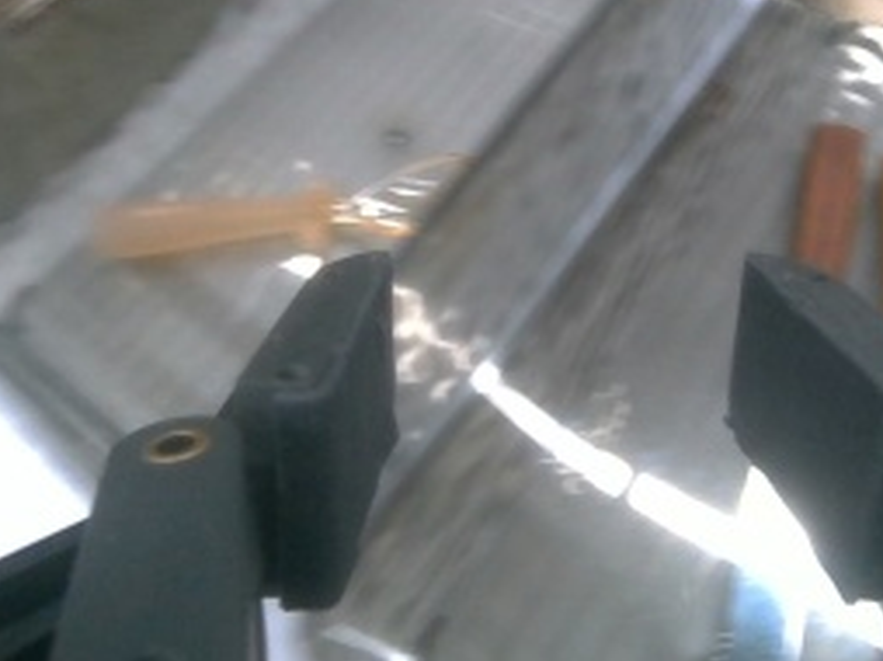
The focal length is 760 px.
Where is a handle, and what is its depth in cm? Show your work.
Location: (151, 231)
Edges: (98, 227), (331, 218)
Apparent size = √((331 - 98)² + (227 - 218)²) = 233 px
Physical size ≈ 7.8 cm
Depth = focal length · physical size / apparent size = 760 · 7.8 / 233 = 25.4 cm
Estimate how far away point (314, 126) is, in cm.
28.1
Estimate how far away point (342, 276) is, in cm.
9.1
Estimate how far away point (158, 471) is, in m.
0.06
